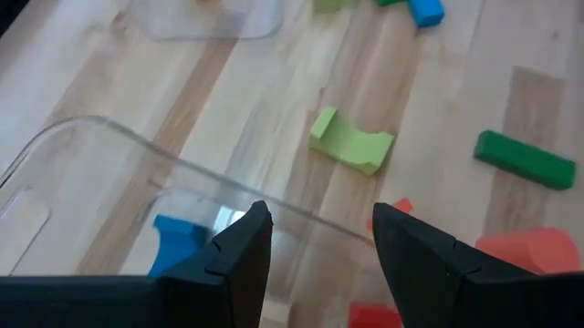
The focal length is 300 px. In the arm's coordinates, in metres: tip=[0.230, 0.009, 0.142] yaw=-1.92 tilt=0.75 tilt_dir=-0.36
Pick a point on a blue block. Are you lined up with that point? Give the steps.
Blue block: pixel (178, 241)
Going straight down, the gripper lands at: (307, 257)
Error right in the picture ≈ -0.096 m
Error up in the picture ≈ 0.009 m
Picture right, in the arm's axes = (cos(yaw), sin(yaw)) = (cos(-1.92), sin(-1.92)) = (-0.342, -0.940)
Picture up, in the arm's axes = (-sin(yaw), cos(yaw)) = (0.940, -0.342)
Move = error right × picture right + error up × picture up = -0.096 × (-0.342, -0.940) + 0.009 × (0.940, -0.342) = (0.041, 0.087) m
New position = tip + move = (0.230, 0.009) + (0.041, 0.087) = (0.271, 0.096) m
Distance to move = √(0.041² + 0.087²) = 0.096 m
Lined up (within 0.02 m)? 0.096 ≥ 0.02, so no
